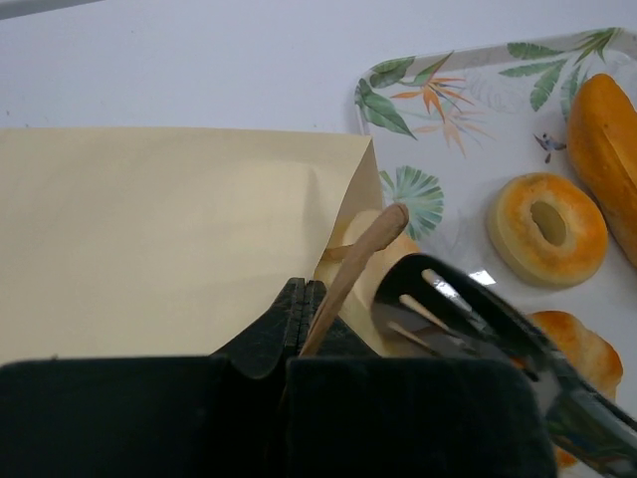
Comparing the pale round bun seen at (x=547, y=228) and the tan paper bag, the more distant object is the pale round bun.
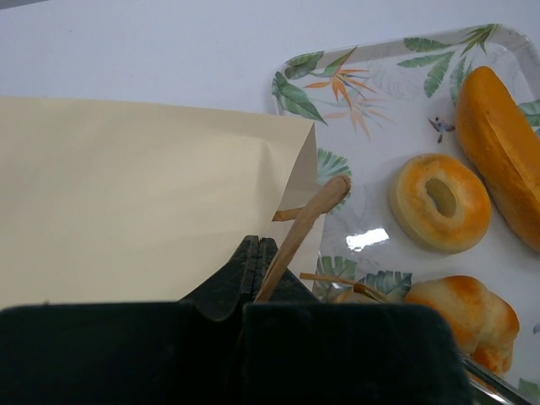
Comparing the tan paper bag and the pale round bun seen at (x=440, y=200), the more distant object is the pale round bun.
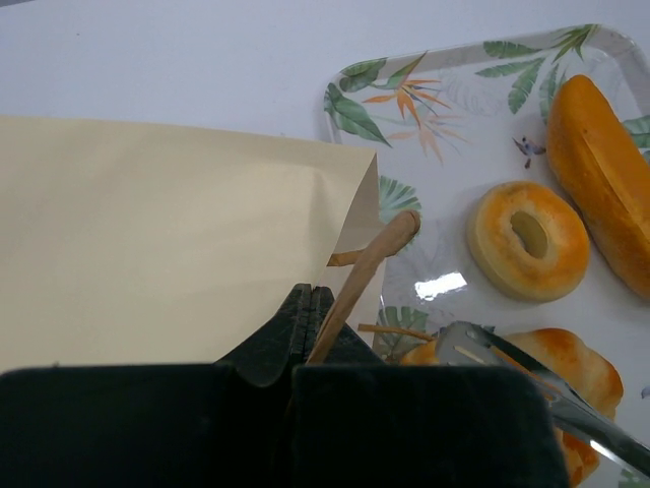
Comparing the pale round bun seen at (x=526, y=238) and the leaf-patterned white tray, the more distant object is the leaf-patterned white tray.
